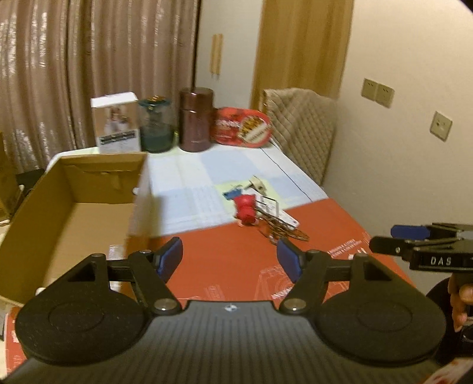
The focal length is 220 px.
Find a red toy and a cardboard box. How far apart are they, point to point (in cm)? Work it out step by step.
Red toy: pixel (245, 203), depth ≈ 46.0 cm
Cardboard box: pixel (114, 112), depth ≈ 51.8 cm
Offset in the image plane ≈ 42.2 cm
Depth offset = 51.8 − 46.0 = 5.8 cm
Total distance = √(offset in the image plane² + depth offset²) = √(42.2² + 5.8²) = 42.6 cm
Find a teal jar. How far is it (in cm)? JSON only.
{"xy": [156, 130], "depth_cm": 62.5}
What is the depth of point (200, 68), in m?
1.254
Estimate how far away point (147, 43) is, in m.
1.131
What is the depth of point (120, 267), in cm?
8.1
